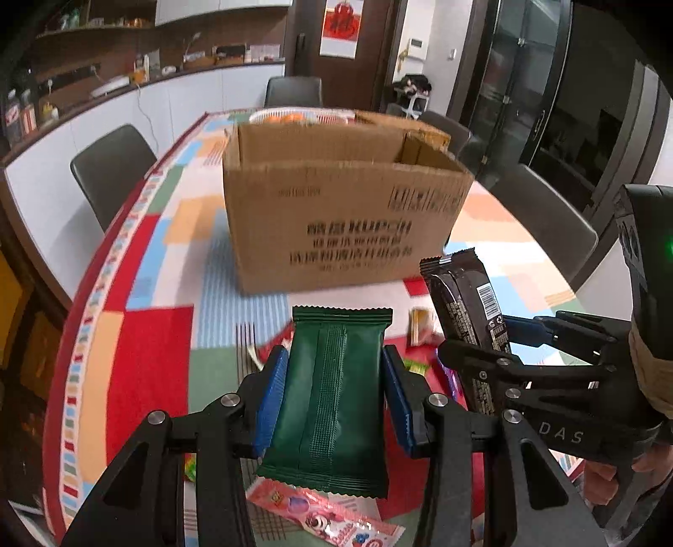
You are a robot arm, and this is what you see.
So how far away from us is the spot at pixel (133, 417) in this picture? A rough figure will do.
~6 in
Estimate how far from the lens the spot at pixel (228, 249) is. A rough figure will do.
~13 in
The spot at pixel (485, 89) from the spot at pixel (367, 391), distance? A rough figure will do.
~84 in
How far from the camera would you say the spot at pixel (246, 297) is? A rough figure will do.
~11 in
